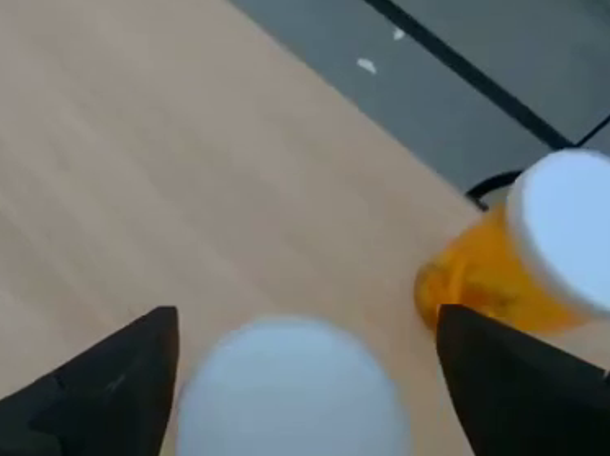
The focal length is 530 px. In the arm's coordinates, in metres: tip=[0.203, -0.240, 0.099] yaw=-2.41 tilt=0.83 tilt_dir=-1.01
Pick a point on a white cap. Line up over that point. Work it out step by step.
White cap: pixel (592, 229)
Going straight down, the gripper lands at: (307, 324)
Gap right in the image ≈ 0.074 m
Gap up in the image ≈ 0.027 m
Image right, in the arm's axes = (cos(yaw), sin(yaw)) = (cos(-2.41), sin(-2.41)) = (-0.744, -0.668)
Image up, in the arm's axes = (-sin(yaw), cos(yaw)) = (0.668, -0.744)
Move = gap right × image right + gap up × image up = 0.074 × (-0.744, -0.668) + 0.027 × (0.668, -0.744) = (-0.037, -0.070) m
Target = tip + move = (0.203, -0.240) + (-0.037, -0.070) = (0.166, -0.310) m
Distance to move = √((-0.037)² + (-0.070)²) = 0.079 m
Lined up before the move (within 0.02 m)? 0.079 ≥ 0.02, so no
